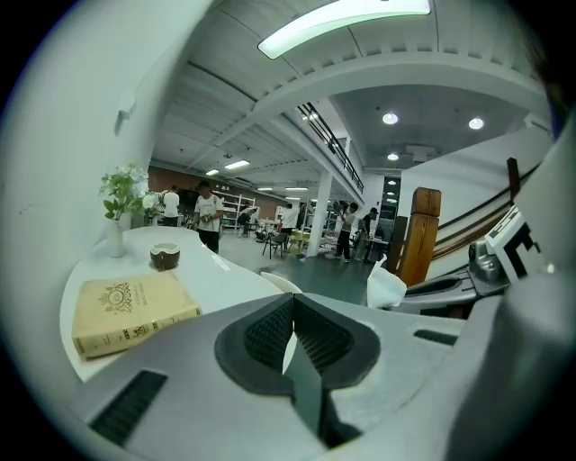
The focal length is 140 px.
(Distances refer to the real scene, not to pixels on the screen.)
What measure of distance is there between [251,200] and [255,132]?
2.894m

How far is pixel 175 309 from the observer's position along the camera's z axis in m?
0.171

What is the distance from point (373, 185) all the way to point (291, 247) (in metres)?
5.638

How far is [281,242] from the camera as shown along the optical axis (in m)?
3.751

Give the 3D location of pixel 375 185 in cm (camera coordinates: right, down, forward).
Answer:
(451.6, -227.1, 632.7)

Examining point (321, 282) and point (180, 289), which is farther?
point (321, 282)

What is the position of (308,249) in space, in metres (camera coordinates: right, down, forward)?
(0.501, 0.607, 3.711)

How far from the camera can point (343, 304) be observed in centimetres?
8.0

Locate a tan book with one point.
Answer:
(125, 306)

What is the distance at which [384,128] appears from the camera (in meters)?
3.557

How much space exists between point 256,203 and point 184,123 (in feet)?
11.579

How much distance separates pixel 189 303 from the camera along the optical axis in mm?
197

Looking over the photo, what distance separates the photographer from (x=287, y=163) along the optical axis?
151.78 inches

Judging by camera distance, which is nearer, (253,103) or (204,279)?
(204,279)

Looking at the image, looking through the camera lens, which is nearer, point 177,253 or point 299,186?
point 177,253

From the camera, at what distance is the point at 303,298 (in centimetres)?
9.6

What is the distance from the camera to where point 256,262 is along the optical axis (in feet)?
9.758

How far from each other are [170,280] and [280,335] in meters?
0.306
